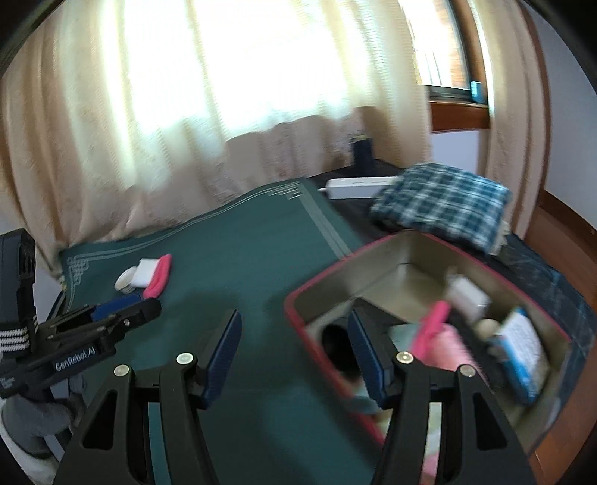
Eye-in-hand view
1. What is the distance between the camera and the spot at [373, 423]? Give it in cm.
10.5
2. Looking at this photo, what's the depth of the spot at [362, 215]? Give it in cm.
38.6
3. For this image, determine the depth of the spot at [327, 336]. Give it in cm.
18.4
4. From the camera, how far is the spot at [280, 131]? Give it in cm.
49.2
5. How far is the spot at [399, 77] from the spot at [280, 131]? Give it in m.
0.319
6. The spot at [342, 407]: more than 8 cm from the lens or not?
Yes.
